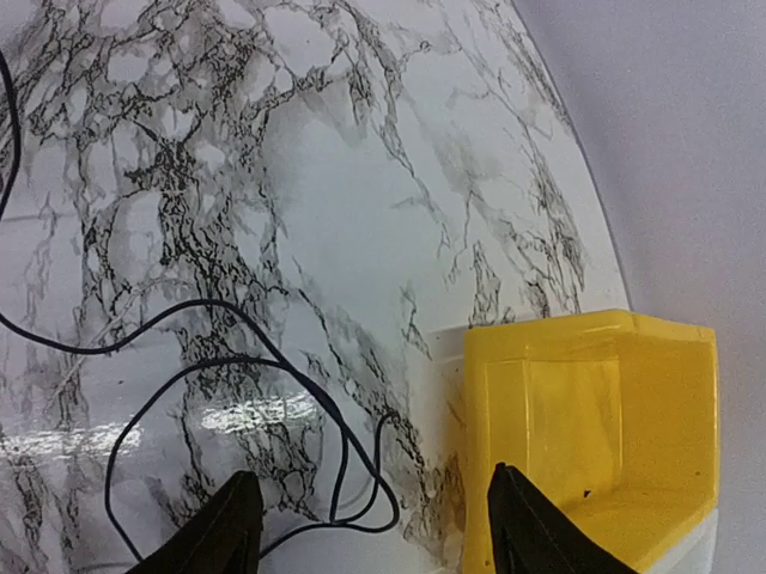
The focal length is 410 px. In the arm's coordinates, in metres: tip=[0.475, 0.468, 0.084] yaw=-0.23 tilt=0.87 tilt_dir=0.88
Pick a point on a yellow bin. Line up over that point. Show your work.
Yellow bin: pixel (596, 403)
Where the gripper would land: (294, 460)
Offset right in the image ≈ 0.201 m
Offset up in the image ≈ 0.015 m
Image right, in the arm's axes = (cos(yaw), sin(yaw)) = (cos(-0.23), sin(-0.23)) = (0.974, -0.228)
Image up, in the arm's axes = (-sin(yaw), cos(yaw)) = (0.228, 0.974)
Move = offset right · image right + offset up · image up = 0.201 · (0.974, -0.228) + 0.015 · (0.228, 0.974) = (0.199, -0.031) m
New position = tip + move = (0.475, 0.468) + (0.199, -0.031) = (0.674, 0.437) m
Distance to move = √(0.199² + (-0.031)²) = 0.201 m
Lined up before the move (within 0.02 m)? 0.201 ≥ 0.02, so no
